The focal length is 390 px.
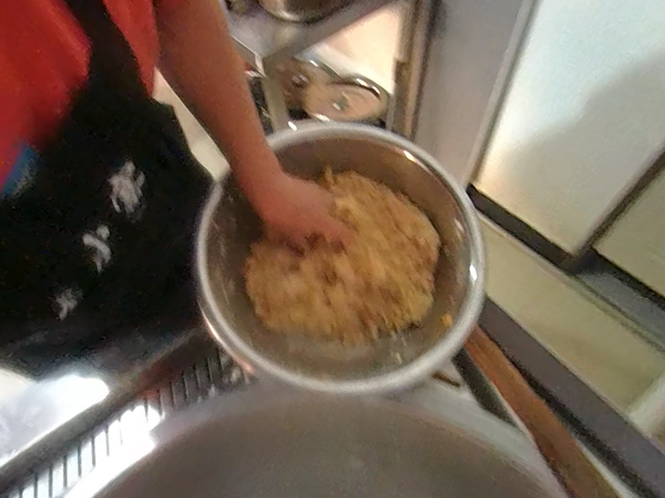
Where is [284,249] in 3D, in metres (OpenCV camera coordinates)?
(-0.070, 0.001, 0.567)

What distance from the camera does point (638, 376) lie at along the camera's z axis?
4.022 ft

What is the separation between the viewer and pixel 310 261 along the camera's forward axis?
55.5 cm

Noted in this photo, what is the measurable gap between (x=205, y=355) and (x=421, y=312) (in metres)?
0.327

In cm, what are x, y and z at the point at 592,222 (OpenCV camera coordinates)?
(83.1, -8.5, 125.0)

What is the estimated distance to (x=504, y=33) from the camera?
1.238 metres

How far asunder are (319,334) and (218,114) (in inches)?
12.46

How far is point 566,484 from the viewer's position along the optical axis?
421 millimetres

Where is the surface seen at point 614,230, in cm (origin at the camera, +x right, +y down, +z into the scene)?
(85.1, -5.5, 118.1)

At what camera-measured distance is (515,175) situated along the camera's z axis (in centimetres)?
144.7

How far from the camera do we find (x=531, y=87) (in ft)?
4.177

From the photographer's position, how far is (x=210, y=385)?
57.5 cm

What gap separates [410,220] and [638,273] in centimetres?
101.2

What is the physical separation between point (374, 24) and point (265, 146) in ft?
4.237

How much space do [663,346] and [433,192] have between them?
1.120 meters

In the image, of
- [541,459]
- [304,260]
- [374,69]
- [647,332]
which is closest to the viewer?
[541,459]

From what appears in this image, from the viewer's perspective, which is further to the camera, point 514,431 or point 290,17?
point 290,17

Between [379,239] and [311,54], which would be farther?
[311,54]

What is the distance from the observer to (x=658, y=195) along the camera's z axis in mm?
1063

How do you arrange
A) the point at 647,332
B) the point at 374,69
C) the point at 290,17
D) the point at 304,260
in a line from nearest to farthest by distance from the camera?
the point at 304,260
the point at 290,17
the point at 647,332
the point at 374,69

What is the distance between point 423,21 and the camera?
120.5 cm

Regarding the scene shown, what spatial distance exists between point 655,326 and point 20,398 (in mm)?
1561

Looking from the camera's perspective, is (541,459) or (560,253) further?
(560,253)
